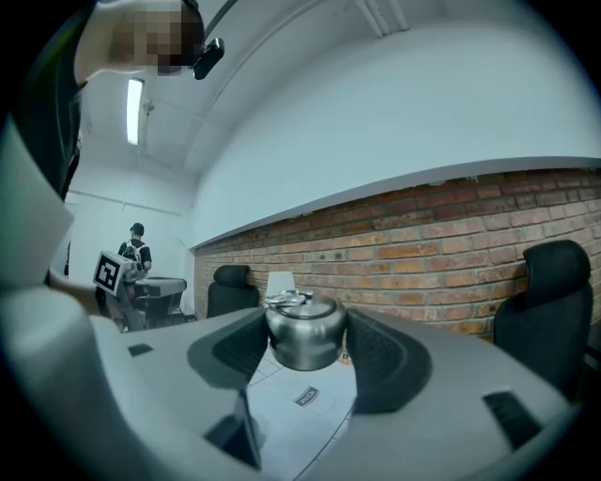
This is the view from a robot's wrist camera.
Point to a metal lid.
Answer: 319,307
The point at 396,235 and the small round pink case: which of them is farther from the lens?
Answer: I can't see the small round pink case here.
